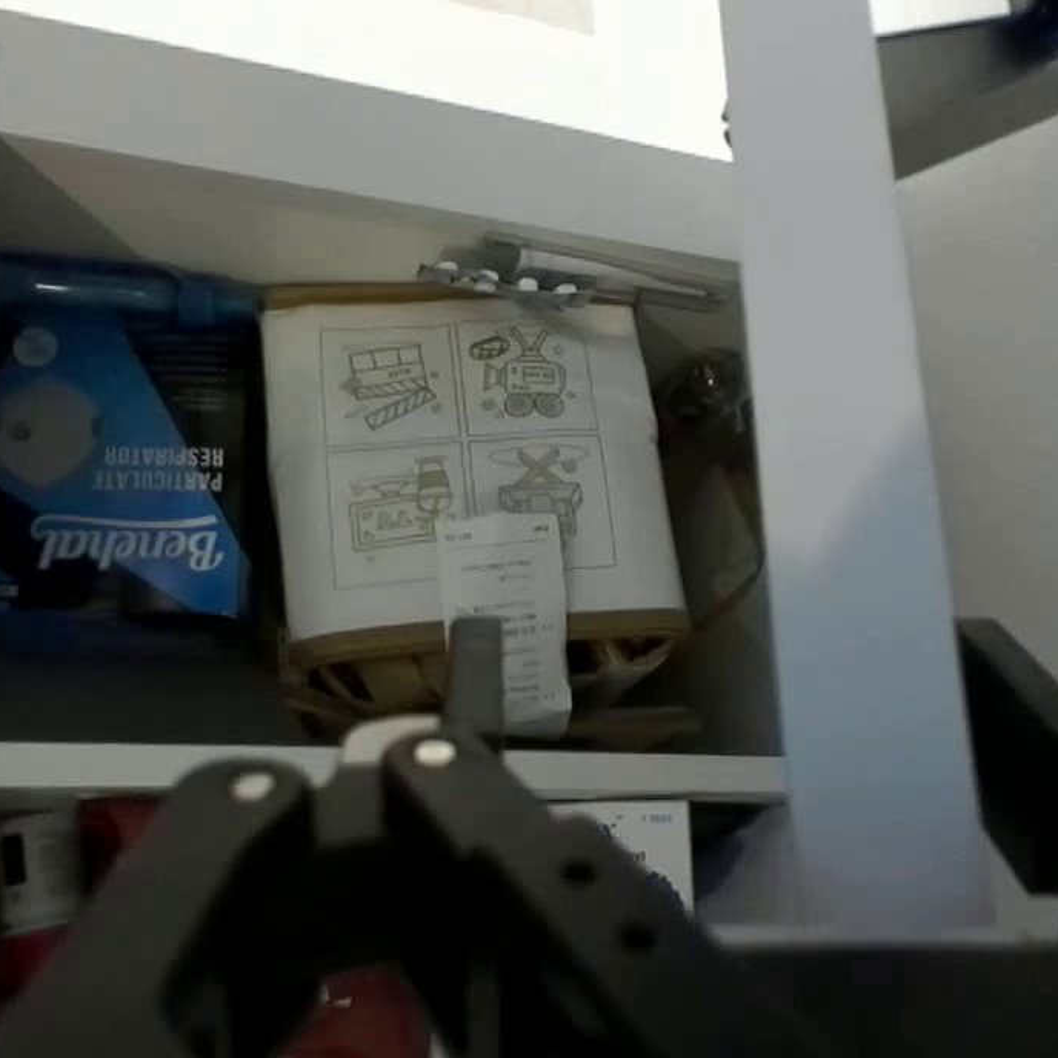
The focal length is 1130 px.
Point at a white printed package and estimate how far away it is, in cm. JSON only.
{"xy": [460, 409], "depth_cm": 53.0}
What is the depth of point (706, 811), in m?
0.53
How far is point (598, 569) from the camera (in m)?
0.51
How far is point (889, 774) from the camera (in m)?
0.14
